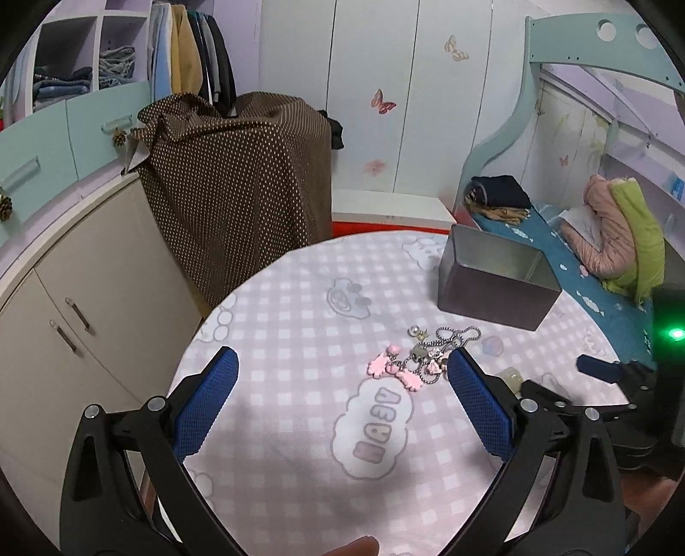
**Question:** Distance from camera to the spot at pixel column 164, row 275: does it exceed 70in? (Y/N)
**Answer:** N

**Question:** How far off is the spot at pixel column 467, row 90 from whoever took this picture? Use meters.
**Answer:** Approx. 0.984m

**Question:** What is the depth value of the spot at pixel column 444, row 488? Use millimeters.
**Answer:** Approx. 140mm

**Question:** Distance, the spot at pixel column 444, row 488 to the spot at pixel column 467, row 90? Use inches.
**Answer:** Approx. 59.1in

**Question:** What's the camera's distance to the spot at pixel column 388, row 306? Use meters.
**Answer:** Approx. 0.292m

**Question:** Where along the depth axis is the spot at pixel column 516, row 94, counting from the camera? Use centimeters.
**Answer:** Approx. 93.7cm

